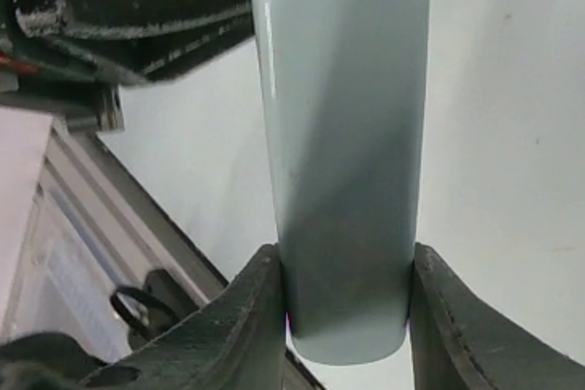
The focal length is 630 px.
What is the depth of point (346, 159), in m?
0.12
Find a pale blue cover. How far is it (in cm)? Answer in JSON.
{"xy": [341, 105], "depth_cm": 11.2}
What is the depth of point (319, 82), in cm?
11.0
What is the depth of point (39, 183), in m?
0.58
